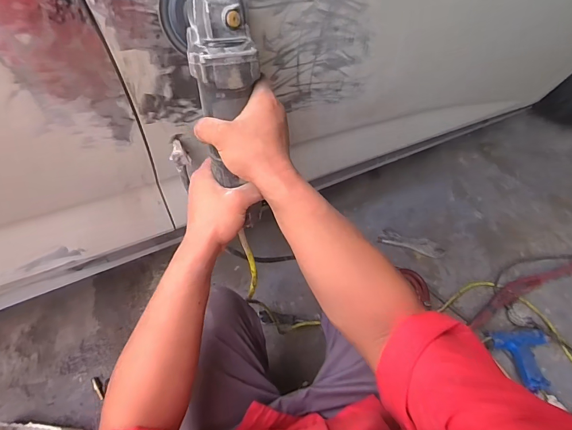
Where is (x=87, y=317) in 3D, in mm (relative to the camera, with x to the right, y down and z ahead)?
(-567, 291, 1004)

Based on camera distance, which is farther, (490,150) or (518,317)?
(490,150)

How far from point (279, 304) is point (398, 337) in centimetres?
69.6

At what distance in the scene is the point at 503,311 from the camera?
3.331 ft

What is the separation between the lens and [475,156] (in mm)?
1330

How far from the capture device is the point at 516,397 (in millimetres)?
261

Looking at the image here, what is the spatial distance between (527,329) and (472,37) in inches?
31.18

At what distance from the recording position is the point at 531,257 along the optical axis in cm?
114.2

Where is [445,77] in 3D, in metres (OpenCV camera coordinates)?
(0.397, -0.342, 0.873)

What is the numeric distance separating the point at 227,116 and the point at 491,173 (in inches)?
49.57

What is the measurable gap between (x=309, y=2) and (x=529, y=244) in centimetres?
110.6

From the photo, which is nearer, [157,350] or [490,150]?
[157,350]

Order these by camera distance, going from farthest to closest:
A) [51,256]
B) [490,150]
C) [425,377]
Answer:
[490,150] > [51,256] > [425,377]

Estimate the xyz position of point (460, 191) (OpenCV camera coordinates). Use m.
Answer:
(0.613, -0.084, 1.237)

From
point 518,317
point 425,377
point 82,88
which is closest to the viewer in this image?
point 425,377

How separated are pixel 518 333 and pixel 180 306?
99.4 centimetres

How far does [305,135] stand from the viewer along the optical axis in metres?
0.79

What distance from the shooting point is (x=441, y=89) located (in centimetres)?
89.5

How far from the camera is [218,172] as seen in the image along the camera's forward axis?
0.42 meters

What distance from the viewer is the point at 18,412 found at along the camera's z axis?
0.84 metres

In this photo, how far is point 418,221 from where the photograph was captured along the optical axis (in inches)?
45.85

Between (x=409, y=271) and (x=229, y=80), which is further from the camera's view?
(x=409, y=271)

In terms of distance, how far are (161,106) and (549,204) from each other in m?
1.35
